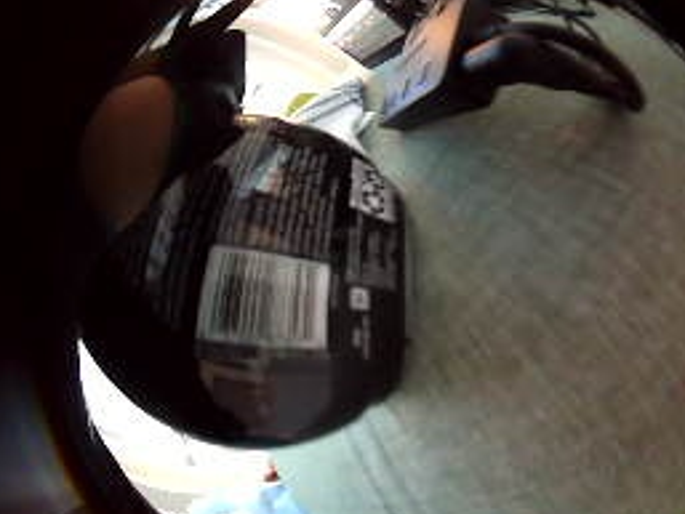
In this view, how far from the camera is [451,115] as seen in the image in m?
0.074

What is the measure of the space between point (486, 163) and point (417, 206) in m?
0.034

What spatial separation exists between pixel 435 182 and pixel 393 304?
51 mm

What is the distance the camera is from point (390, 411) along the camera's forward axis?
7.9cm

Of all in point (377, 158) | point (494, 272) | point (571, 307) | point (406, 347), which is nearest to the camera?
point (571, 307)

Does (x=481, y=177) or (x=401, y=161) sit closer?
(x=481, y=177)

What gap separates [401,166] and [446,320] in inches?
3.13

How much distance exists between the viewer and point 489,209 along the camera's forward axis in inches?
2.16

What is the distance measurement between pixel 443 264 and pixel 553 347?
44mm

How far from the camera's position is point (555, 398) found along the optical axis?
0.025 metres

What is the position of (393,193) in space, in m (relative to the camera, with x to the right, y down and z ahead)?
(0.022, -0.029, 0.095)

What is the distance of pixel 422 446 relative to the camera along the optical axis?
5.9cm

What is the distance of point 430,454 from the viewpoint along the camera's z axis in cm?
5.4

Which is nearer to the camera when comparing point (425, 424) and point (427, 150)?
point (425, 424)

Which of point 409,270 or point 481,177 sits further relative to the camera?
point 409,270

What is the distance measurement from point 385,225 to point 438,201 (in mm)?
23

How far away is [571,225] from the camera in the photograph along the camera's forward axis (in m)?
0.031

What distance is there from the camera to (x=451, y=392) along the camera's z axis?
54 millimetres

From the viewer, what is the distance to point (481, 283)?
54 millimetres

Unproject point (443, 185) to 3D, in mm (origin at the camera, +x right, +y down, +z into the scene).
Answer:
(37, -28, 74)

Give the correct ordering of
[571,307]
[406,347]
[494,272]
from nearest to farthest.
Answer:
[571,307] < [494,272] < [406,347]

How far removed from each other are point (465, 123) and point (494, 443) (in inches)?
4.47

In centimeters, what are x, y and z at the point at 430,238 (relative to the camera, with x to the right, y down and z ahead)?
(3.2, -0.7, 7.6)
